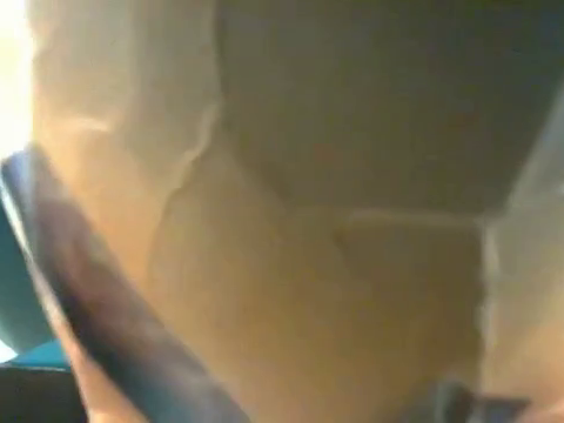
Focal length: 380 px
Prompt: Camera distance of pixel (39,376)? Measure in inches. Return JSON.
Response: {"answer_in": 1.9}

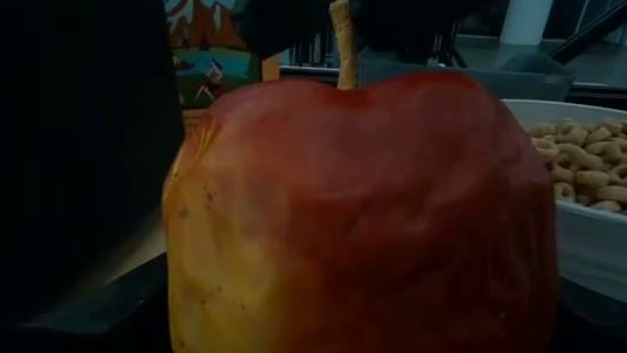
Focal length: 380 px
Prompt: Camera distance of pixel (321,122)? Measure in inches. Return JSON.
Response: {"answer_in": 2.5}

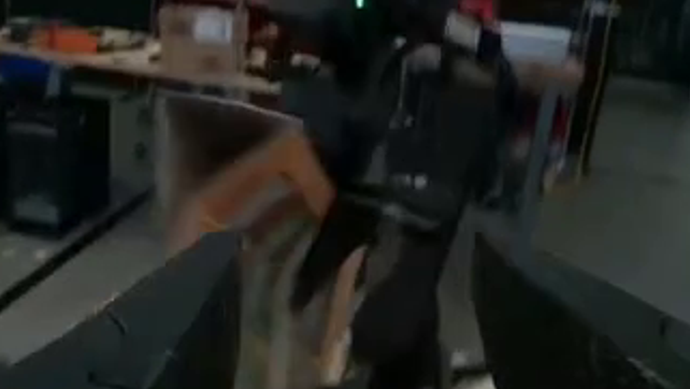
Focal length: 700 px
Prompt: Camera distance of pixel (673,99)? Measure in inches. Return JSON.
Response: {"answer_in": 214.9}

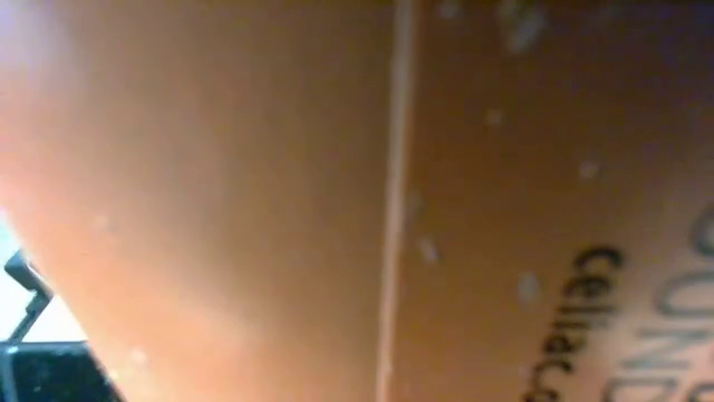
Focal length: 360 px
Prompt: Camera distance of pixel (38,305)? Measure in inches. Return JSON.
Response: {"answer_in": 15.4}

